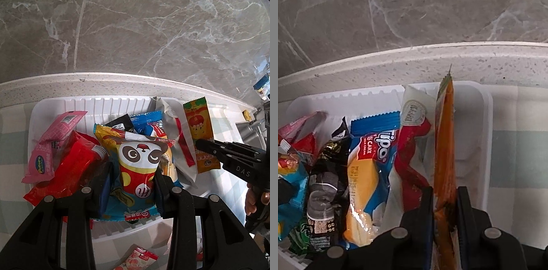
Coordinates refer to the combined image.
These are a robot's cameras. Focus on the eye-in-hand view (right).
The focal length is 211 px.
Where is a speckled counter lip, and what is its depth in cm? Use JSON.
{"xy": [546, 59], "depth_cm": 15.2}
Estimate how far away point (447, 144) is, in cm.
10.2
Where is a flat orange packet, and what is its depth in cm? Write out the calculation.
Pixel: (445, 149)
Opposite edges: (433, 183), (456, 183)
Size in the image = 456 − 433 = 23 px
True size ≈ 1.1 cm
Depth = focal length × true size / size in the image = 211 × 1.1 / 23 = 10.1 cm
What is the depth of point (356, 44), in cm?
18.4
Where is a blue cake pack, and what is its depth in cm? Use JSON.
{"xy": [369, 169], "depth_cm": 15.4}
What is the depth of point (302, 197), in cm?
13.7
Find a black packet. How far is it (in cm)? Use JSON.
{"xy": [328, 176], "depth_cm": 16.7}
